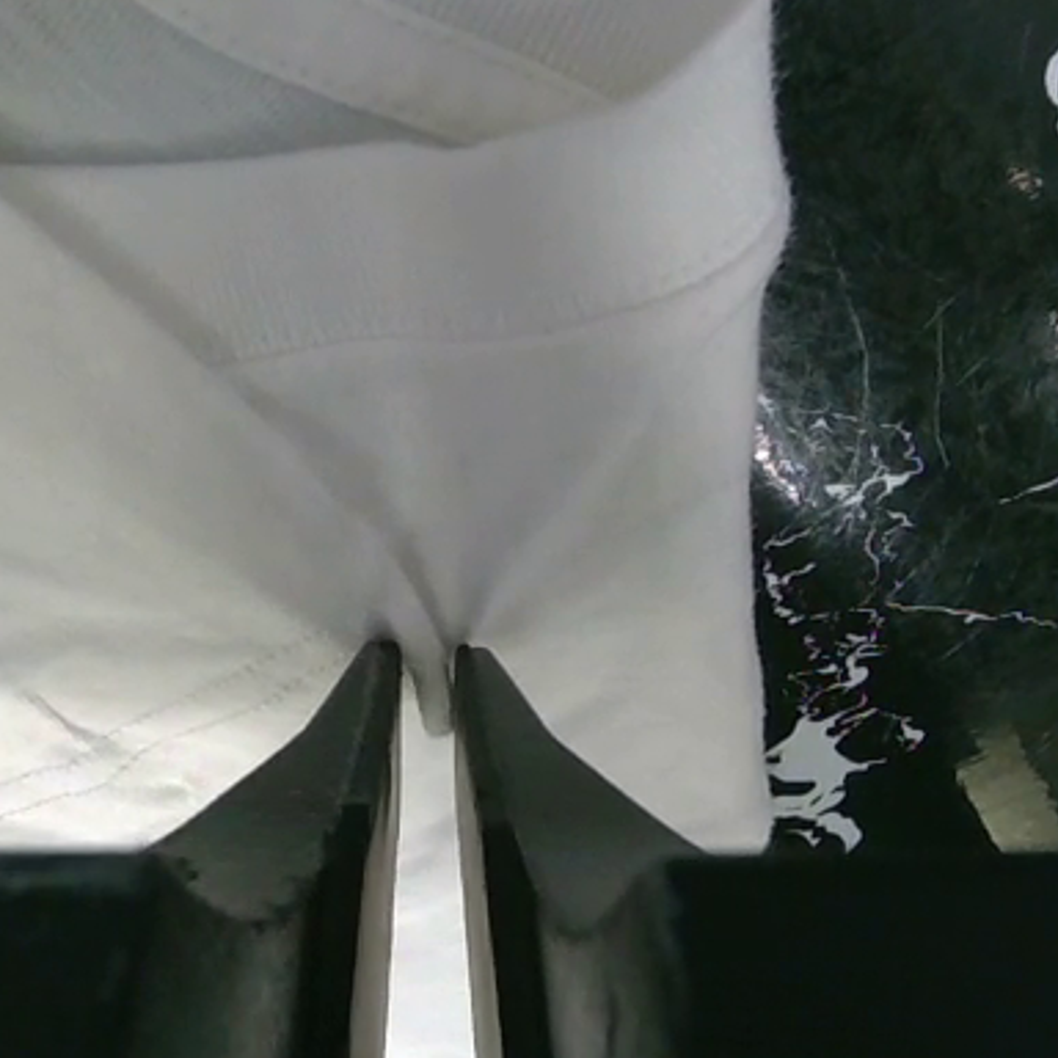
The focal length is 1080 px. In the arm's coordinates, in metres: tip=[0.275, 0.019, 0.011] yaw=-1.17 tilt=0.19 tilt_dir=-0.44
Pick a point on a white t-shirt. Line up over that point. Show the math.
White t-shirt: pixel (117, 287)
Going straight down, the gripper lands at: (423, 661)
Error right in the image ≈ -0.029 m
Error up in the image ≈ 0.061 m
Image right, in the arm's axes = (cos(yaw), sin(yaw)) = (cos(-1.17), sin(-1.17)) = (0.390, -0.921)
Image up, in the arm's axes = (-sin(yaw), cos(yaw)) = (0.921, 0.390)
Move = error right · image right + error up · image up = -0.029 · (0.390, -0.921) + 0.061 · (0.921, 0.390) = (0.045, 0.050) m
Target = tip + move = (0.275, 0.019) + (0.045, 0.050) = (0.320, 0.069) m
Length of the move = √(0.045² + 0.050²) = 0.067 m
Lined up before the move (within 0.02 m)? 0.067 ≥ 0.02, so no
